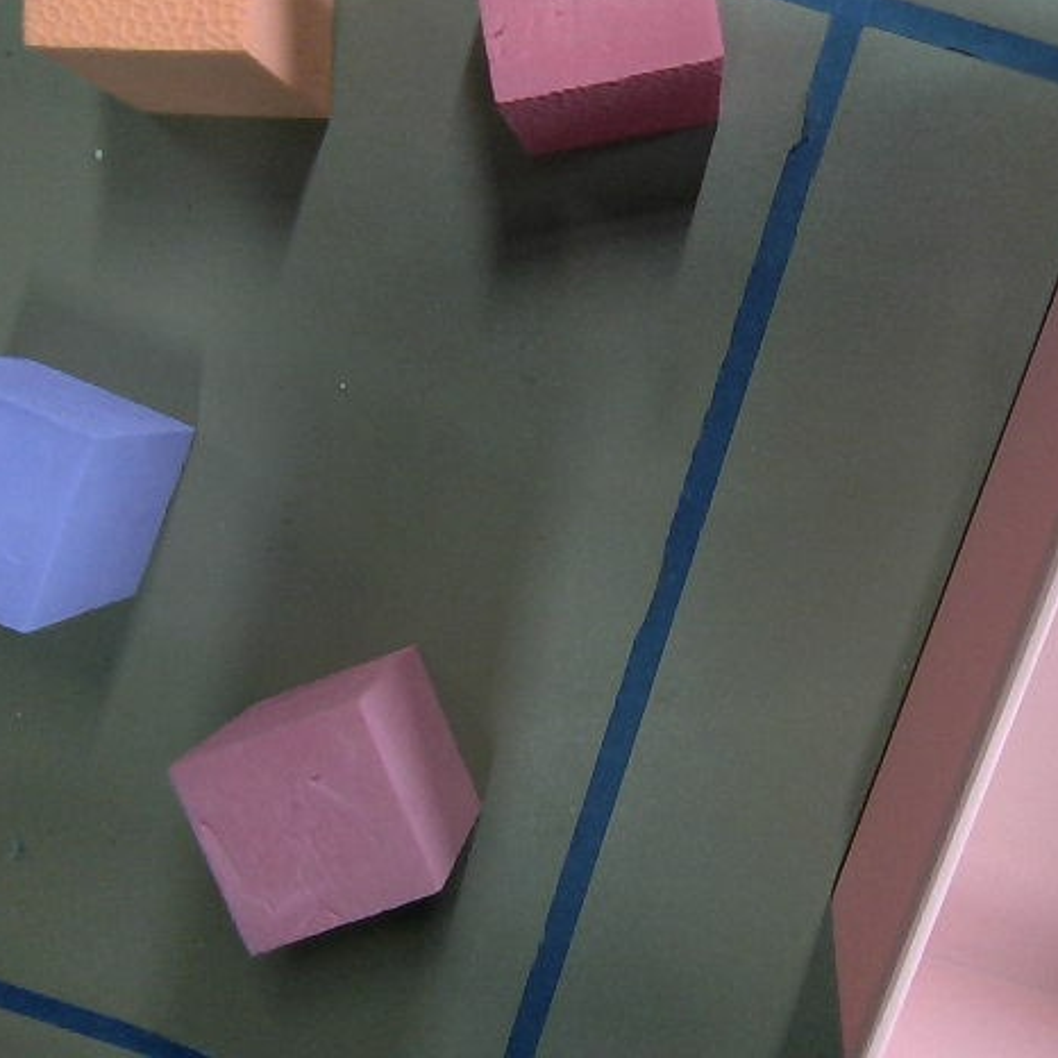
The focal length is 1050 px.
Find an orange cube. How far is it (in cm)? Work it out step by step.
Position in the image: (191, 42)
Edges: (26, 43), (332, 43)
Size in the image = 332 - 26 = 306 px
Physical size ≈ 8.3 cm
Distance from the camera = focal length × physical size / size in the image = 1050 × 8.3 / 306 = 28.5 cm
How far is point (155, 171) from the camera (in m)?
0.331
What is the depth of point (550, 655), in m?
0.341
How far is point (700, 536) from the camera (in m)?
0.335
